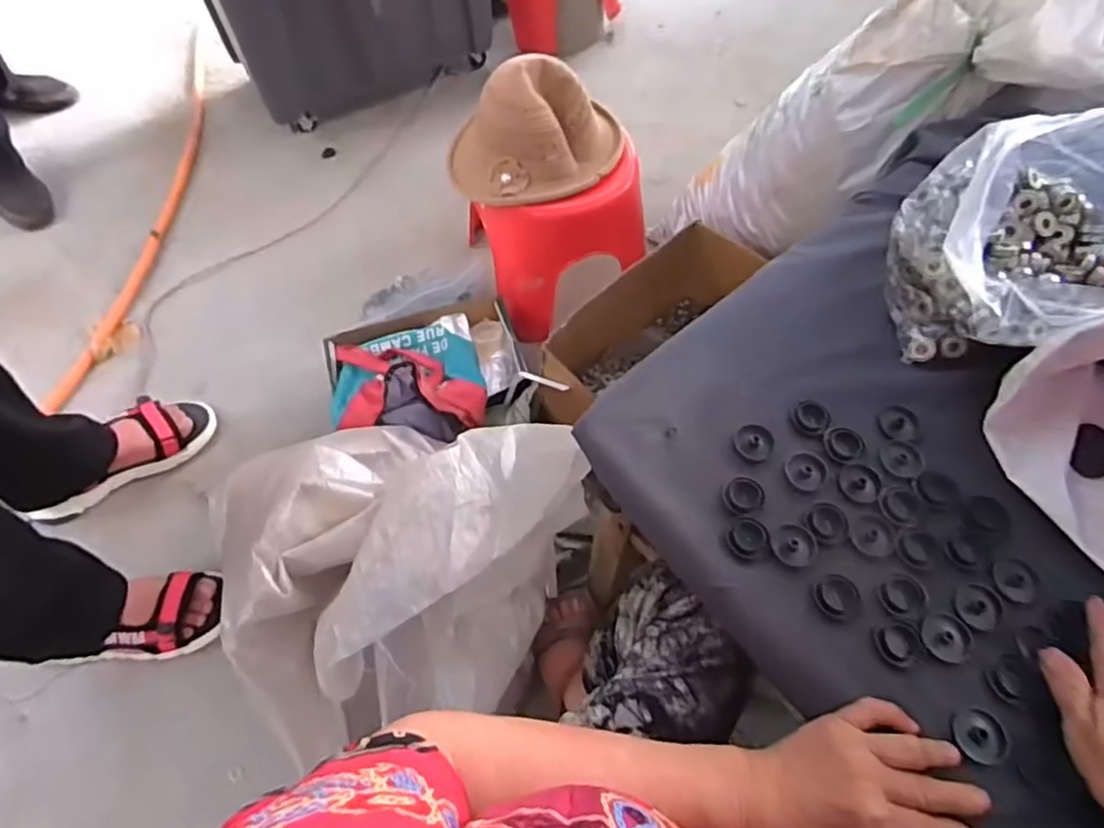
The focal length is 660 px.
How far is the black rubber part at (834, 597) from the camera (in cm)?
49.2
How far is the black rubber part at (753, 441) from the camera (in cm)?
55.2
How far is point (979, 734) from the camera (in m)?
0.449
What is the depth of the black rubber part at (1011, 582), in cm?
49.9
